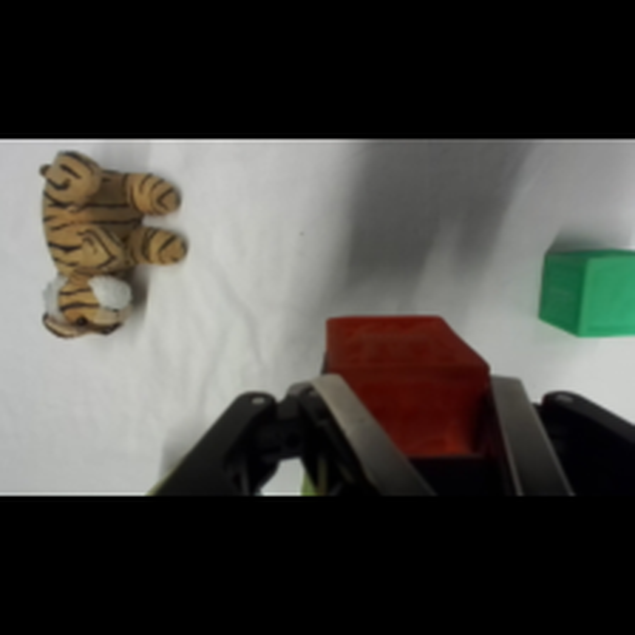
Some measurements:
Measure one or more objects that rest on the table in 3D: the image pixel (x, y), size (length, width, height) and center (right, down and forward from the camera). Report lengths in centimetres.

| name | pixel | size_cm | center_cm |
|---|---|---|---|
| tiger plush toy | [92, 216] | [12.5, 8.0, 7.5] | [-15.4, -4.8, 26.3] |

